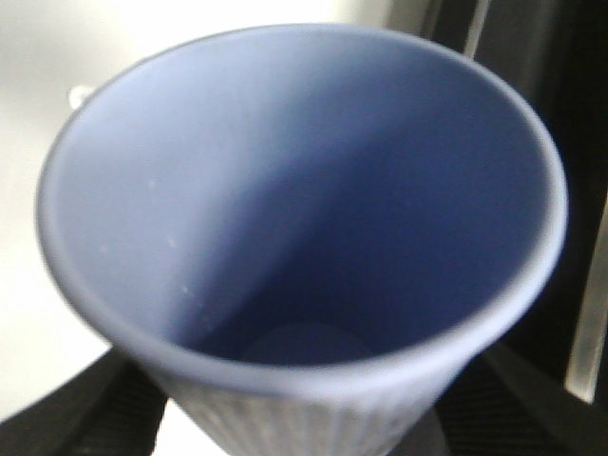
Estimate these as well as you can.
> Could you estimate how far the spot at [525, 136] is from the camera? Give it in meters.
Roughly 0.082 meters.
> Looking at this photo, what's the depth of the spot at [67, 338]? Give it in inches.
Roughly 14.1 inches.
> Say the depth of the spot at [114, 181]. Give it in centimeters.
Roughly 9.1 centimeters.
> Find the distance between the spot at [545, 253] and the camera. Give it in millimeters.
Roughly 67 millimeters.
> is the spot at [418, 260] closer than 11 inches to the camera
Yes.
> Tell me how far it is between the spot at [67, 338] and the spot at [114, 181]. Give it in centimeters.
Roughly 32.0 centimeters.
